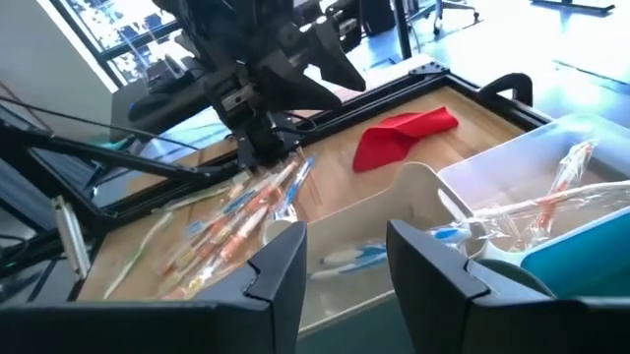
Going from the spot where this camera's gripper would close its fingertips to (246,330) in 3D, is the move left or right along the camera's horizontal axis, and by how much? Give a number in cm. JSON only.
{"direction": "left", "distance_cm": 2.1}

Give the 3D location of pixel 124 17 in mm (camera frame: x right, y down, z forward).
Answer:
(-1824, -1473, 2910)

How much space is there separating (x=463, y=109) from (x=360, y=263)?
349mm

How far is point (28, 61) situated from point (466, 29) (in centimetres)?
387.9

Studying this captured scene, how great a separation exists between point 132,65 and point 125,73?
10.9 centimetres

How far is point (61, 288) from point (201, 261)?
295 millimetres

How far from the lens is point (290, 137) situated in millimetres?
600

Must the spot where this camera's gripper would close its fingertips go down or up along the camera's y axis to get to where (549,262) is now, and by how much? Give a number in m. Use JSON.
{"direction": "down", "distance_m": 0.051}

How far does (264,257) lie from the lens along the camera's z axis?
7.5cm

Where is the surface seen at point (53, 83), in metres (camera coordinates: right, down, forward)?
(-2.447, -0.851, 2.872)

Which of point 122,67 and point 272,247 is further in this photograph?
point 122,67

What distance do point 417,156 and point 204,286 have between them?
1.140 ft

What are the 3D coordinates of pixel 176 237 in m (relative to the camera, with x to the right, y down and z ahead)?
(-0.240, 0.101, 0.525)

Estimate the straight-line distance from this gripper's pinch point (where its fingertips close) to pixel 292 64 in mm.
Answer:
231

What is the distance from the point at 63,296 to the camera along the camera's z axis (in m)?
0.522

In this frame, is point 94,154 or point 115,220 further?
point 115,220

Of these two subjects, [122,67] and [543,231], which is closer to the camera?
[543,231]

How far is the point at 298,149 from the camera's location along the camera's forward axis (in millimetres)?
580

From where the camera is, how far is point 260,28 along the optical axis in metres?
0.297

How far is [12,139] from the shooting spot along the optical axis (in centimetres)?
48.2

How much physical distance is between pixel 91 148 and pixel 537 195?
650 mm

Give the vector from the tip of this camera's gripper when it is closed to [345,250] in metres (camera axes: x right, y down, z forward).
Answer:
(0.017, 0.069, 0.267)

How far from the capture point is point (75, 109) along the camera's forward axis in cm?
301.8

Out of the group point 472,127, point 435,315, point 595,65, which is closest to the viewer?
point 435,315

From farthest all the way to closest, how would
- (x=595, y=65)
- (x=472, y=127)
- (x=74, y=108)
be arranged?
(x=74, y=108)
(x=595, y=65)
(x=472, y=127)

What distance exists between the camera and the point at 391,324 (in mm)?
255

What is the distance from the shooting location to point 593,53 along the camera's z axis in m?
1.960
